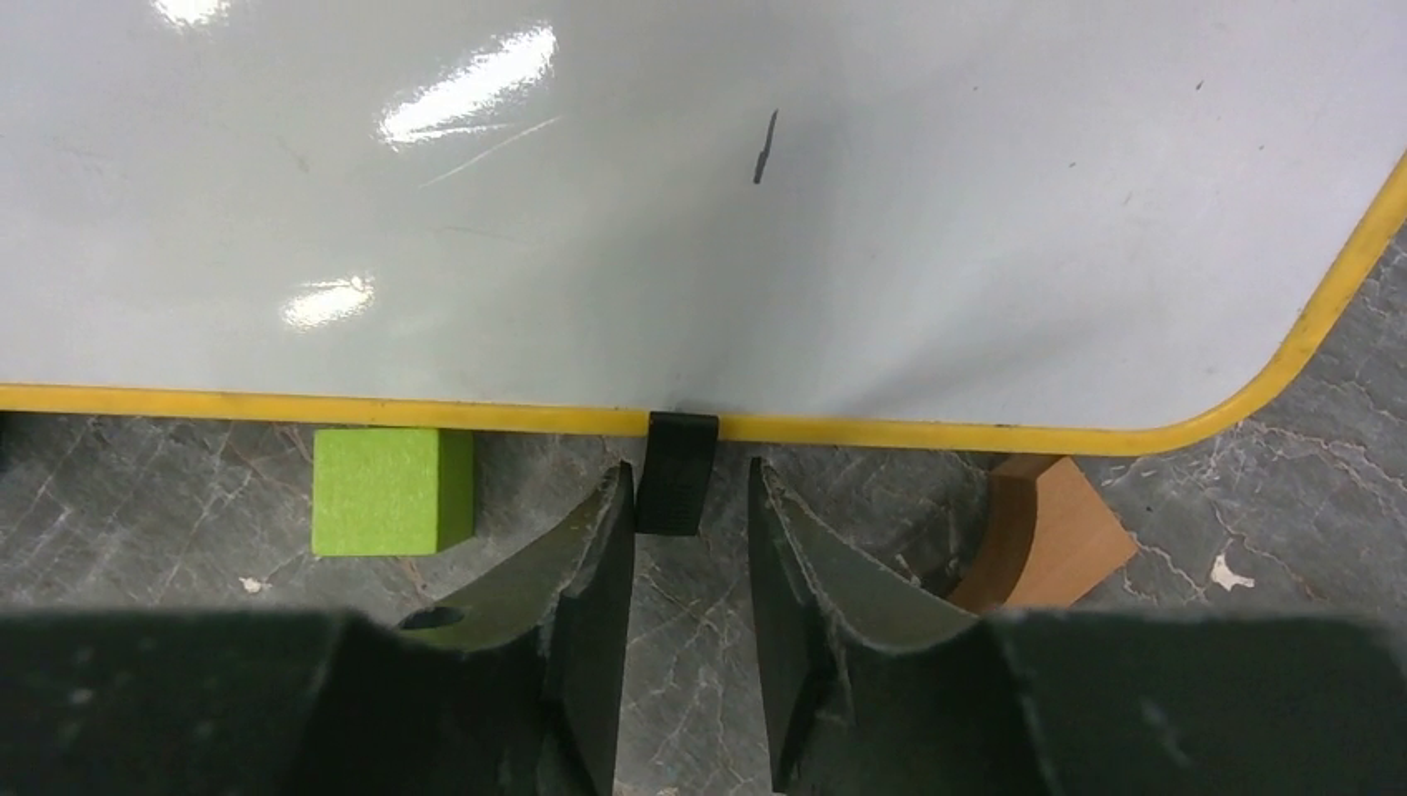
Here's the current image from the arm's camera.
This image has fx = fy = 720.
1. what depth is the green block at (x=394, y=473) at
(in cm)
Roughly 14.0 cm from the viewpoint.
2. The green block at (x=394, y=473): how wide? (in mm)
I'd estimate 30 mm.
